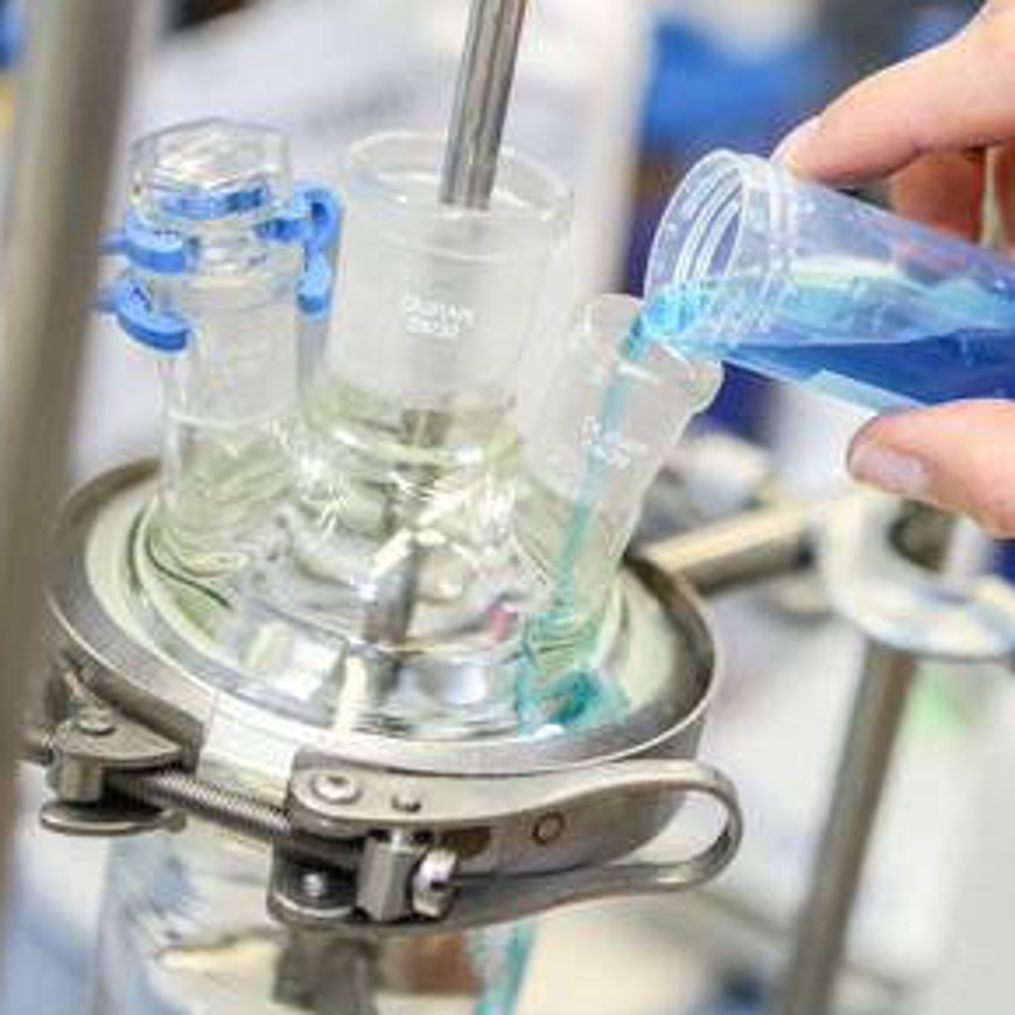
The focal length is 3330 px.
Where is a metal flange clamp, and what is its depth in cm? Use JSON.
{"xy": [481, 841], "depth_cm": 47.0}
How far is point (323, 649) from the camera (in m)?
0.50
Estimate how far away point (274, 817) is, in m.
0.47
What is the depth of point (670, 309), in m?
0.50
